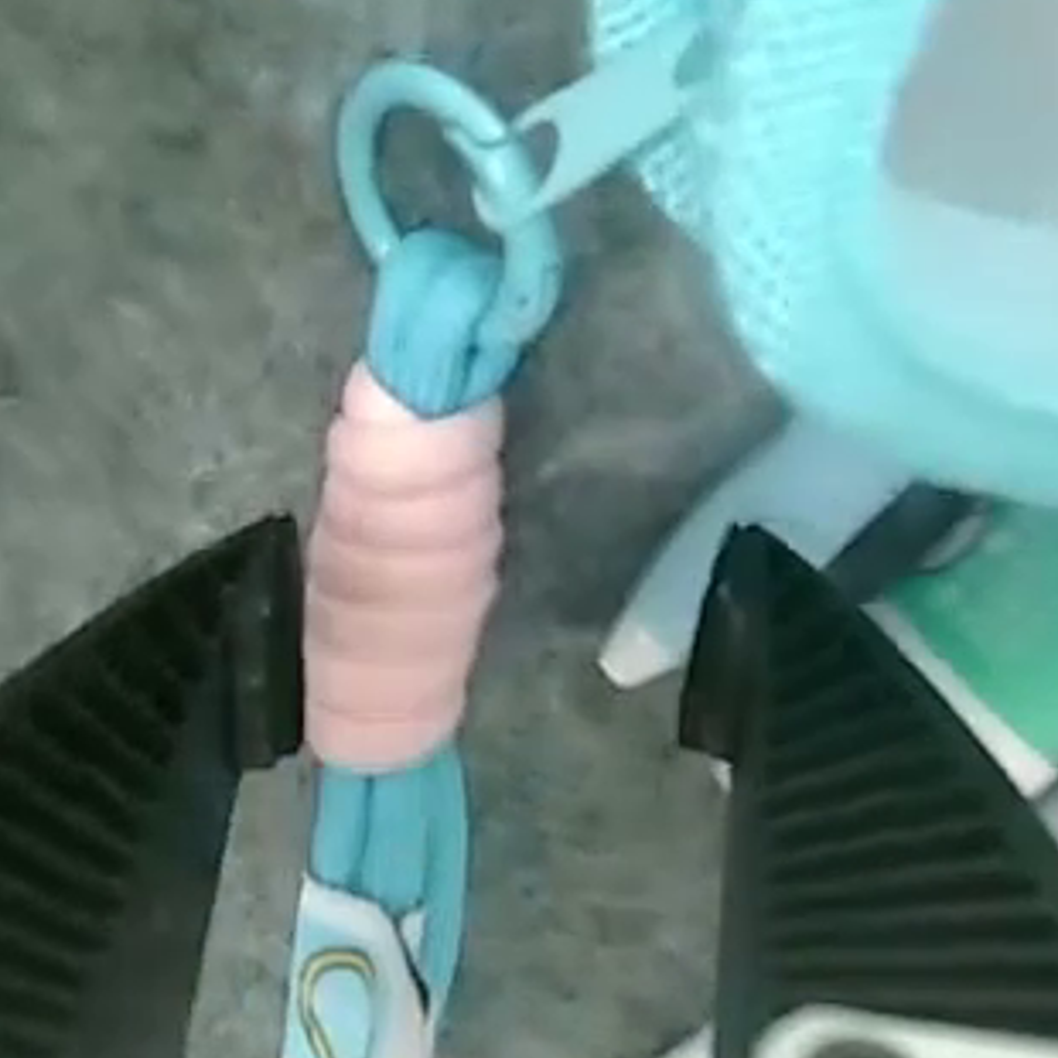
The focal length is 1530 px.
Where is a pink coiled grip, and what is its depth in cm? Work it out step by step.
Pixel: (411, 537)
Opposite edges: (307, 558), (492, 590)
Span in pixels = sqrt((492 - 307)^2 + (590 - 558)^2) = 188 px
Actual span ≈ 1.6 cm
Depth = focal length * actual span / span in pixels = 1530 * 1.6 / 188 = 13.0 cm
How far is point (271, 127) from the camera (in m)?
0.126
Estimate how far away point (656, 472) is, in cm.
13.5
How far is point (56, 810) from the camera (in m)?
0.097
